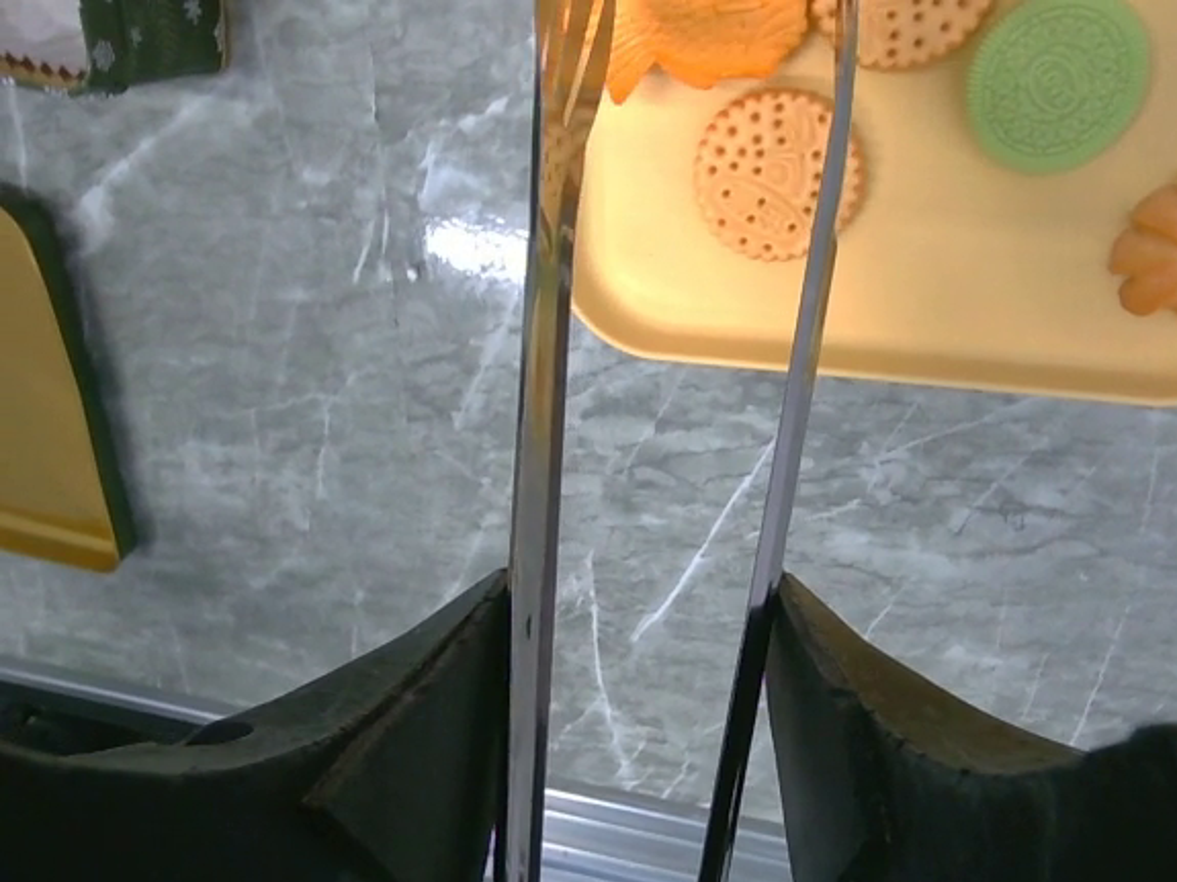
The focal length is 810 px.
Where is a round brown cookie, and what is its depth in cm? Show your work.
Position in the image: (758, 172)
Opposite edges: (744, 254), (771, 89)
Size in the image = √((771 − 744)² + (254 − 89)²) = 167 px
True size ≈ 4.5 cm
Depth = focal length × true size / size in the image = 810 × 4.5 / 167 = 21.8 cm
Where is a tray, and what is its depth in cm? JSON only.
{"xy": [971, 285], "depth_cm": 24.5}
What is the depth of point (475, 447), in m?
0.312
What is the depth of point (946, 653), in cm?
32.4
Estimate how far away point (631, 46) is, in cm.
21.4
